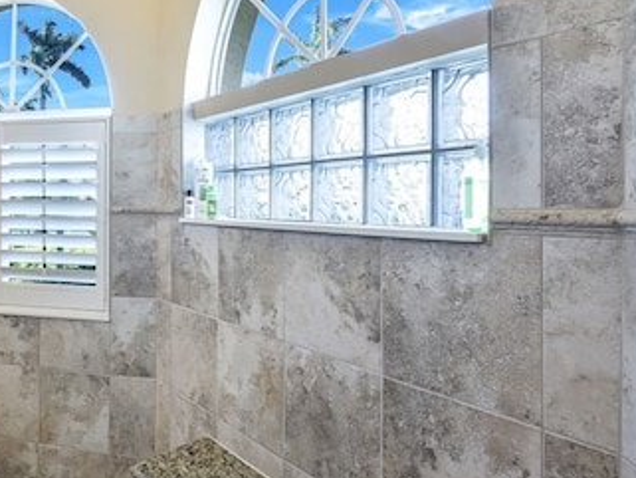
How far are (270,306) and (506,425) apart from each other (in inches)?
27.5

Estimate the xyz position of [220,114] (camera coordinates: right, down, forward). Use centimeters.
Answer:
(-35, -45, 184)

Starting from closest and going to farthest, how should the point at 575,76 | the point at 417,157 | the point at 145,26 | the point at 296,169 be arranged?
the point at 575,76 < the point at 417,157 < the point at 296,169 < the point at 145,26

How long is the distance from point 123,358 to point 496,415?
4.99ft

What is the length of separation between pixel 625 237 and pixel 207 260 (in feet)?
4.00

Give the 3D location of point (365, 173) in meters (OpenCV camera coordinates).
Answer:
(0.11, -0.18, 1.50)

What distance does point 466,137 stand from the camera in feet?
4.24

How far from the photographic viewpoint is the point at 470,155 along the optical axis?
1.29 m

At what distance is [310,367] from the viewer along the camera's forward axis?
58.5 inches

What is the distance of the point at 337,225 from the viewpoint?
1421 mm

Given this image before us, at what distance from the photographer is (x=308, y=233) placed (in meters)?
1.48

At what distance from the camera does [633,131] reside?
3.21 feet

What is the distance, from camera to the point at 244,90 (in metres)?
1.71

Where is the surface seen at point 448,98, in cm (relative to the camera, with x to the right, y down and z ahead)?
(28, -33, 132)

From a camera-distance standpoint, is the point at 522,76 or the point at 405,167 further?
the point at 405,167

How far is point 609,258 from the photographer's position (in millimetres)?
1013

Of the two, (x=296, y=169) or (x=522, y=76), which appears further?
(x=296, y=169)

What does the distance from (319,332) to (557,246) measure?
0.62 metres

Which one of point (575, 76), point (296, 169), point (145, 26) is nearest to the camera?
point (575, 76)

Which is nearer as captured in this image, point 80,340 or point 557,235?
point 557,235

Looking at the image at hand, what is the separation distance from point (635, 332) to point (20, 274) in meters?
2.15

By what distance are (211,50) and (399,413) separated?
141 centimetres

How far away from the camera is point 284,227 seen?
153cm
